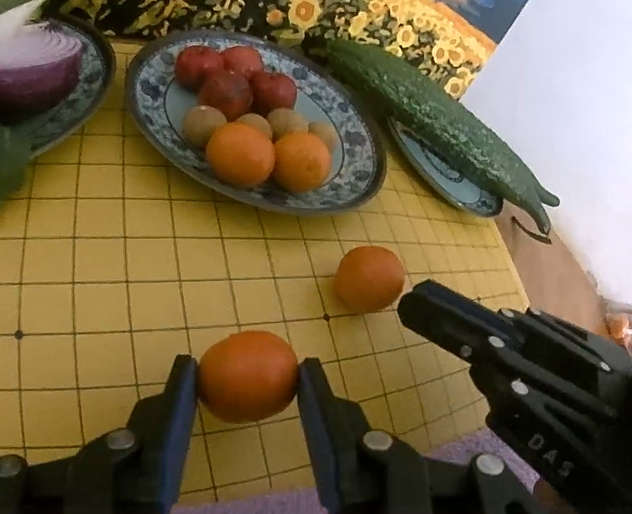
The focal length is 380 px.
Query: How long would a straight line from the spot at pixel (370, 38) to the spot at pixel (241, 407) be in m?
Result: Roughly 0.325 meters
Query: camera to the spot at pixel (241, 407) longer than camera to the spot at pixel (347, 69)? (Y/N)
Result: N
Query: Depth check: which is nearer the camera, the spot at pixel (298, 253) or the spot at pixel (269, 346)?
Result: The spot at pixel (269, 346)
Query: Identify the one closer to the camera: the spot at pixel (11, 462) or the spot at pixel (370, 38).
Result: The spot at pixel (11, 462)
